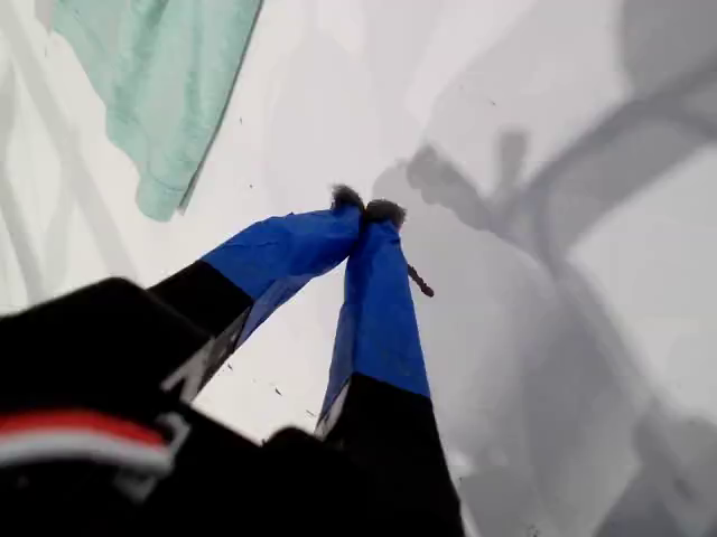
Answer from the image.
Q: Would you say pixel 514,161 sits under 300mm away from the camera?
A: yep
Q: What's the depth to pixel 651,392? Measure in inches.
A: 5.3in
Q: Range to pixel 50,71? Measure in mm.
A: 328mm
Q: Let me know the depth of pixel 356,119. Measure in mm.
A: 171mm
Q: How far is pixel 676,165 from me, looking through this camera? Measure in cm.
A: 11.8cm
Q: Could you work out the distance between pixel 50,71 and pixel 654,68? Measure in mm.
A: 331mm
